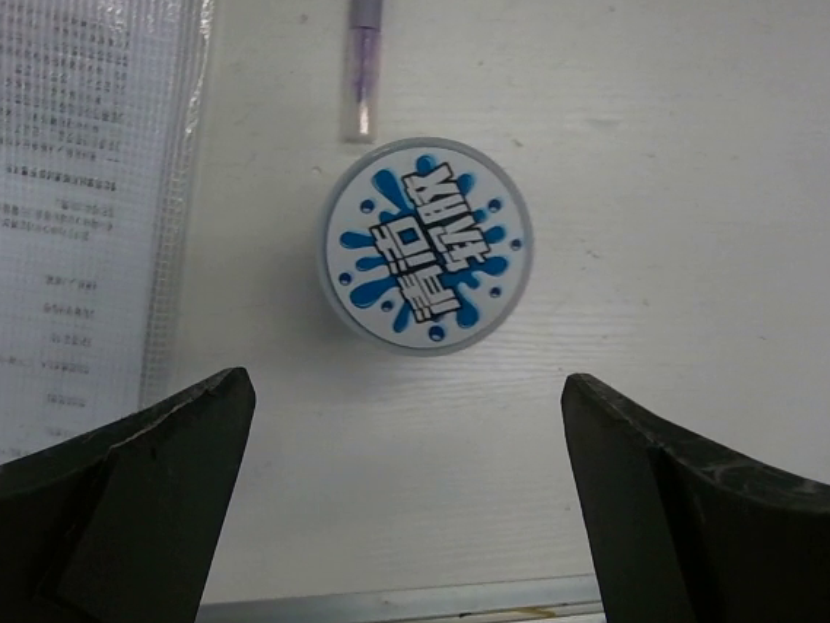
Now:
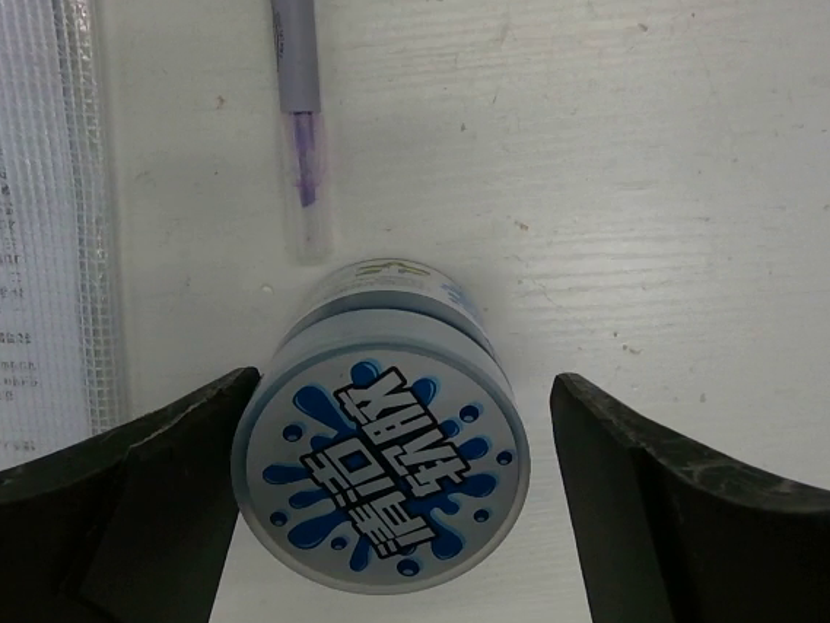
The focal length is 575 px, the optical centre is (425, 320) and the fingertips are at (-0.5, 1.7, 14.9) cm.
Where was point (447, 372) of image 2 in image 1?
[482, 171]
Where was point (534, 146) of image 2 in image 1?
[530, 84]
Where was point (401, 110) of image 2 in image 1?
[437, 43]
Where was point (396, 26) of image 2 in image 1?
out of view
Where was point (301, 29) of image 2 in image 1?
out of view
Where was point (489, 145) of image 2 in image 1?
[498, 78]
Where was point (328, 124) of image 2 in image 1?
[383, 45]
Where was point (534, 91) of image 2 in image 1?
[532, 44]
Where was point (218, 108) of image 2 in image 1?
[301, 24]
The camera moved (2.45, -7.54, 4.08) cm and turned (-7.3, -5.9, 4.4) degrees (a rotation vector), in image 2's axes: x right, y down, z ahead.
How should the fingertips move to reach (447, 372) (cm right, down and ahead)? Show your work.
In image 1: (482, 171)
Lens distortion: small
Corrected for the turn = (482, 171) rotated by (7.3, 5.9, -4.4) degrees = (531, 80)
Parallax in y = 80 - 372 = -292 px
Pixels from centre = 80 - 320 = -240 px
Depth = (focal length · move down - pixels from centre · move ahead) / parallax = (575 · (-7.54) - (-240) · 4.08) / (-292) = (-4335.5 - (-979.2)) / (-292) = -3356.3 / (-292) = 11.5 cm
Right of the camera = (x - centre x) · depth / focal length = (447 - 425) · 11.5 / 575 = 0.4 cm
Down from the camera = (y - centre y) · depth / focal length = (372 - 320) · 11.5 / 575 = 1.0 cm
From the fingertips = (right, down, depth) - fingertips = (0.4, 1.0, 11.5) - (-0.5, 1.7, 14.9) = (0.9, -0.7, -3.4) cm
If I closed now, would that point be between the fingertips? no
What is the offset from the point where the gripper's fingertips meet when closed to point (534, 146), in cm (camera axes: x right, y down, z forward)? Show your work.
In image 1: (530, 84)
Lens distortion: small
Corrected for the turn = (530, 84) rotated by (7.3, 5.9, -4.4) degrees = (578, -25)
Parallax in y = -25 - 146 = -171 px
Pixels from centre = -25 - 320 = -345 px
Depth = (focal length · move down - pixels from centre · move ahead) / parallax = (575 · (-7.54) - (-345) · 4.08) / (-171) = (-4335.5 - (-1407.6)) / (-171) = -2927.9 / (-171) = 17.1 cm
Right of the camera = (x - centre x) · depth / focal length = (534 - 425) · 17.1 / 575 = 3.2 cm
Down from the camera = (y - centre y) · depth / focal length = (146 - 320) · 17.1 / 575 = -5.2 cm
From the fingertips = (right, down, depth) - fingertips = (3.2, -5.2, 17.1) - (-0.5, 1.7, 14.9) = (3.7, -6.9, 2.2) cm
If I closed now, would that point be between the fingertips? no
